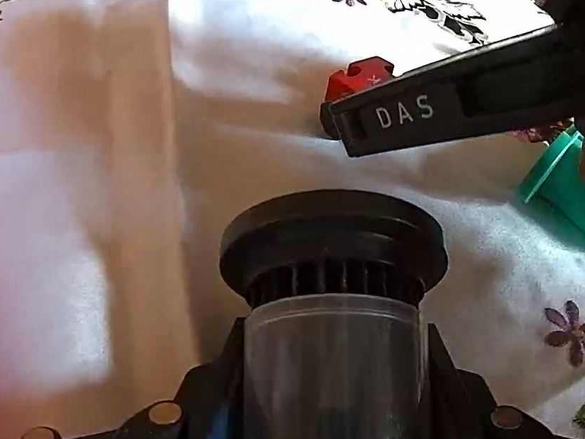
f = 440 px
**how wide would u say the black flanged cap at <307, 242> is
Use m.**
0.022m

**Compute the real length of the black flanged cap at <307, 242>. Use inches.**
2.1in

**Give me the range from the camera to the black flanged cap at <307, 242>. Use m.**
0.093m

